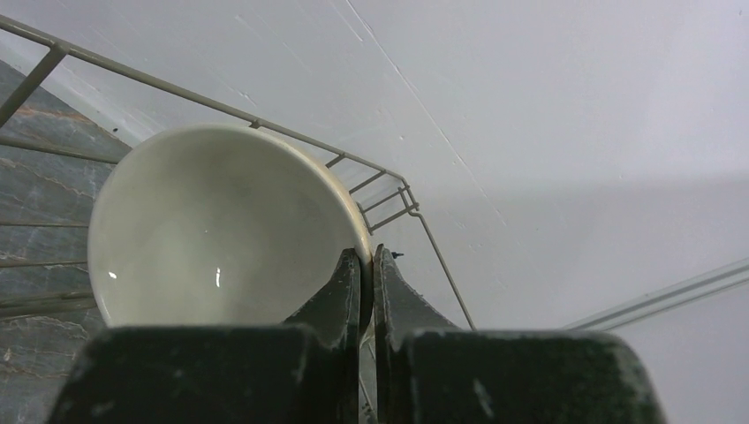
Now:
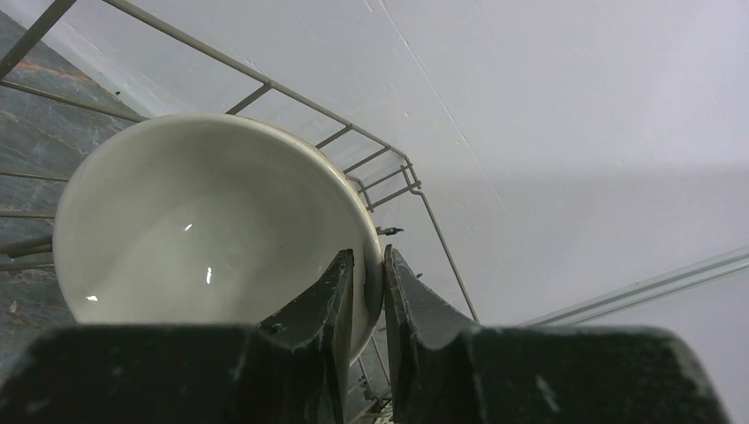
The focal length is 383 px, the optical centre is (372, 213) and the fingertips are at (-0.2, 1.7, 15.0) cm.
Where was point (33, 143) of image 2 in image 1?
[29, 187]
